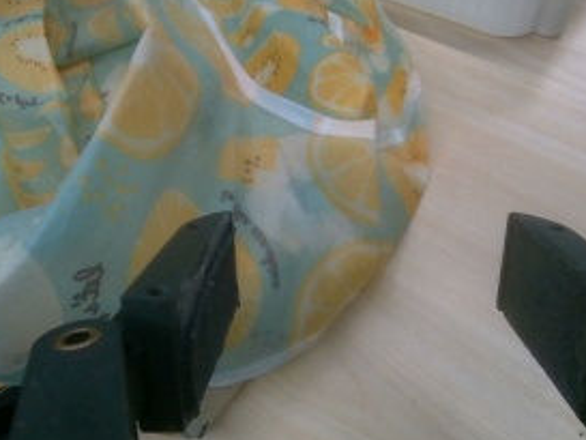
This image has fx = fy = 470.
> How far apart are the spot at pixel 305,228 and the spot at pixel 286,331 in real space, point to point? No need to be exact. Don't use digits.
three centimetres
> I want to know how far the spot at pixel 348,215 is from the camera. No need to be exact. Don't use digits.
sixteen centimetres
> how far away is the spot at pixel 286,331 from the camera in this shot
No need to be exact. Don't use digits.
fifteen centimetres
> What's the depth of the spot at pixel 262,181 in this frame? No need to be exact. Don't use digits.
sixteen centimetres
